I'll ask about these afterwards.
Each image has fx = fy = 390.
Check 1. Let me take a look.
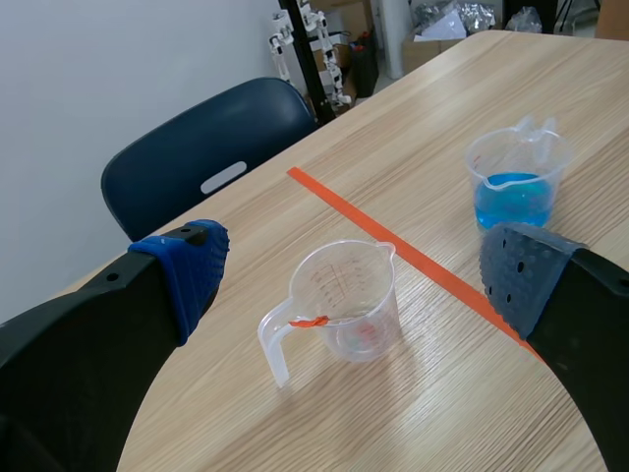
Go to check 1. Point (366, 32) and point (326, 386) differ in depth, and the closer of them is point (326, 386).
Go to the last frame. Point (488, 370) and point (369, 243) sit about 14.9 centimetres from each other.
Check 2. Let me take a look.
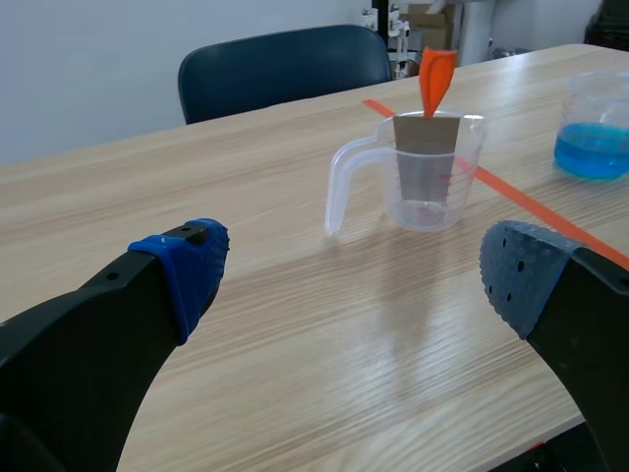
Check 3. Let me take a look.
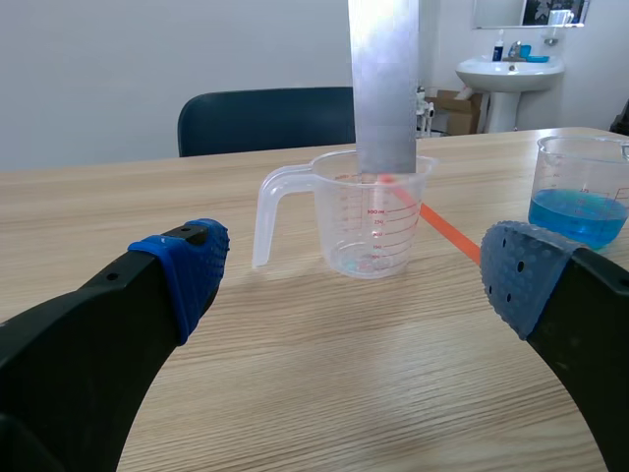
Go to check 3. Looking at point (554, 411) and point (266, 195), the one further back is point (266, 195).
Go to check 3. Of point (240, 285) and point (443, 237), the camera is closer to point (240, 285).
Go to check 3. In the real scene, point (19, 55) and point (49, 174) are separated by 48.7 centimetres, point to point.
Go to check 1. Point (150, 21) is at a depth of 121.3 centimetres.
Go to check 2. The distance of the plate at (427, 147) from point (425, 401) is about 17.8 centimetres.
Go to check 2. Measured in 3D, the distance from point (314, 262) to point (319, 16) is 160.5 centimetres.
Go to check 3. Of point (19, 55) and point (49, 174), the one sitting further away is point (19, 55).
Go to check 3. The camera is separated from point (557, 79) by 229.3 centimetres.
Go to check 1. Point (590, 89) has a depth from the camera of 56.1 centimetres.
